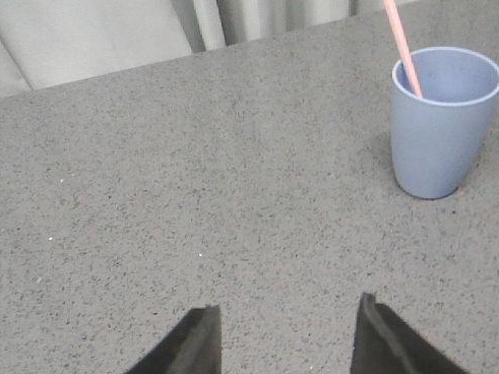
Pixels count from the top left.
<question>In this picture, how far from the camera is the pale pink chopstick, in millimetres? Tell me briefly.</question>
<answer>Looks like 383 millimetres.</answer>
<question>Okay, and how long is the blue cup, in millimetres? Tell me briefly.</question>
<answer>Best guess, 118 millimetres.</answer>
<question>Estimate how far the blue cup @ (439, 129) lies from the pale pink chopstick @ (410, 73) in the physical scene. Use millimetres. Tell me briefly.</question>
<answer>Roughly 55 millimetres.</answer>
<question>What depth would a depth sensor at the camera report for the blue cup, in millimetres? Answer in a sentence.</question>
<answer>The blue cup sits about 360 millimetres away.</answer>
